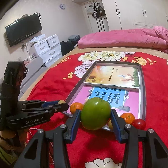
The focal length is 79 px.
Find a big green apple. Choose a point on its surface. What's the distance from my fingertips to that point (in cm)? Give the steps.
Where the fingertips would meet: pixel (96, 112), depth ≈ 12.9 cm
Big green apple: pixel (95, 115), depth ≈ 9.7 cm
Ahead = object depth − fingertip depth = 9.7 − 12.9 = -3.2 cm
Right of the fingertips ≈ -0.1 cm
Down from the fingertips ≈ -0.5 cm
Distance = √(ahead² + right² + down²) = √((-3.2)² + (-0.1)² + (-0.5)²) = 3.2 cm
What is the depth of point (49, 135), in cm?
6.4
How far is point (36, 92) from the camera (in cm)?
33.2
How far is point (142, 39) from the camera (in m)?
0.485
